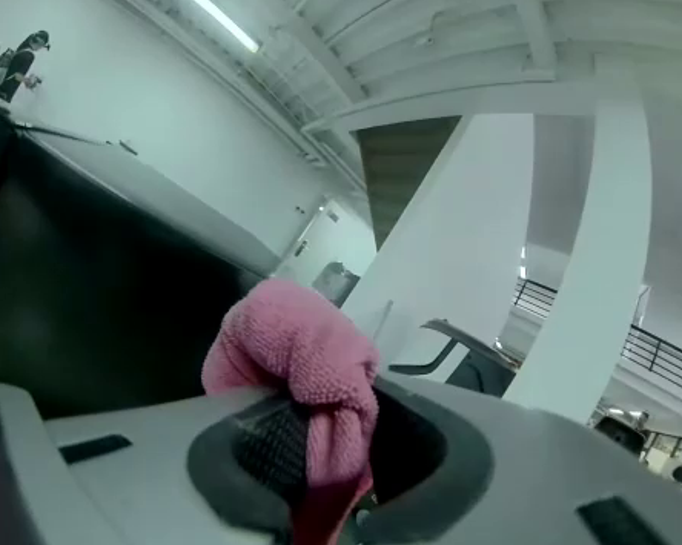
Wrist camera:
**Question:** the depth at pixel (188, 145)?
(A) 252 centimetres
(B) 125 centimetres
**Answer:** A

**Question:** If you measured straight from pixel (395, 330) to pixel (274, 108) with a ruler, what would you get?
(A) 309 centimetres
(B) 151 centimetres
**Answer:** A

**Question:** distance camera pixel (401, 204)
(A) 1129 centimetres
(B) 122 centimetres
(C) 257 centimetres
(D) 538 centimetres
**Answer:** C

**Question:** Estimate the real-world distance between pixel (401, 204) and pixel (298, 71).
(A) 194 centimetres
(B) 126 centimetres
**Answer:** A

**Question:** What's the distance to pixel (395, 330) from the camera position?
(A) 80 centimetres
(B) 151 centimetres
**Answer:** B

